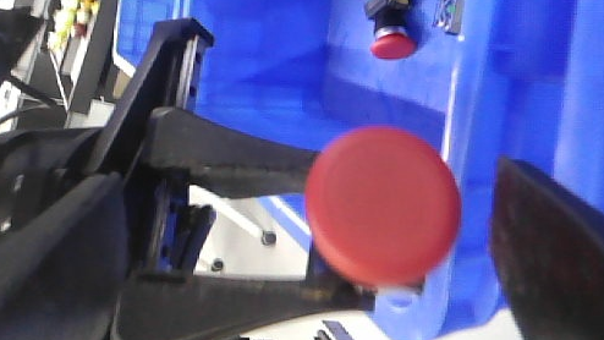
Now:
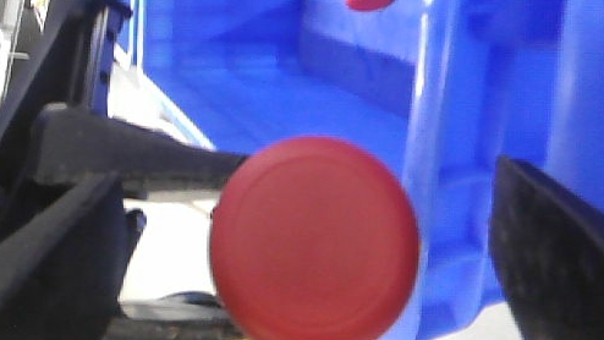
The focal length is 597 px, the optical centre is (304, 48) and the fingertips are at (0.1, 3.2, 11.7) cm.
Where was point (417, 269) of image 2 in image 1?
[458, 227]
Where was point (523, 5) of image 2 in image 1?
[539, 41]
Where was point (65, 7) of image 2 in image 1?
[165, 30]
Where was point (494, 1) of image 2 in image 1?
[515, 42]
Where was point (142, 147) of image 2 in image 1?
[234, 142]
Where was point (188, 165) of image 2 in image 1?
[271, 158]
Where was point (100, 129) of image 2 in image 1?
[201, 126]
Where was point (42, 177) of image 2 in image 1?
[155, 162]
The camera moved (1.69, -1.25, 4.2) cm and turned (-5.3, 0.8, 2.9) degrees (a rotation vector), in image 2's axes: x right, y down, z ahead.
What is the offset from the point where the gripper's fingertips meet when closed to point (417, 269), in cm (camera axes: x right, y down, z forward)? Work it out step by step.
Same point in image 1: (458, 227)
Lens distortion: small
Corrected for the turn = (458, 227) rotated by (5.3, -0.8, -2.9) degrees = (453, 160)
Shift in y = 160 - 269 = -109 px
Pixels from centre = 160 - 48 = 112 px
Depth = (focal length * move down - pixels from centre * move ahead) / shift = (597 * (-1.25) - 112 * 4.2) / (-109) = (-746.25 - 470.4) / (-109) = -1216.65 / (-109) = 11.2 cm
Right of the camera = (x - centre x) * depth / focal length = (417 - 304) * 11.2 / 597 = 2.1 cm
Down from the camera = (y - centre y) * depth / focal length = (269 - 48) * 11.2 / 597 = 4.1 cm
Offset = (right, down, depth) - fingertips = (2.1, 4.1, 11.2) - (0.1, 3.2, 11.7) = (2.0, 0.9, -0.5) cm
If I closed now, would that point be between the fingertips? maybe
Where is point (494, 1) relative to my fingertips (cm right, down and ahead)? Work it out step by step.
Same point in image 1: (515, 42)
Lens distortion: small
Corrected for the turn = (515, 42) rotated by (5.3, -0.8, -2.9) degrees = (505, -24)
Shift in y = -24 - 1 = -25 px
Pixels from centre = -24 - 48 = -72 px
Depth = (focal length * move down - pixels from centre * move ahead) / shift = (597 * (-1.25) - (-72) * 4.2) / (-25) = (-746.25 - (-302.4)) / (-25) = -443.85 / (-25) = 17.8 cm
Right of the camera = (x - centre x) * depth / focal length = (494 - 304) * 17.8 / 597 = 5.7 cm
Down from the camera = (y - centre y) * depth / focal length = (1 - 48) * 17.8 / 597 = -1.4 cm
Offset = (right, down, depth) - fingertips = (5.7, -1.4, 17.8) - (0.1, 3.2, 11.7) = (5.6, -4.6, 6.1) cm
If I closed now, would that point be between the fingertips? no
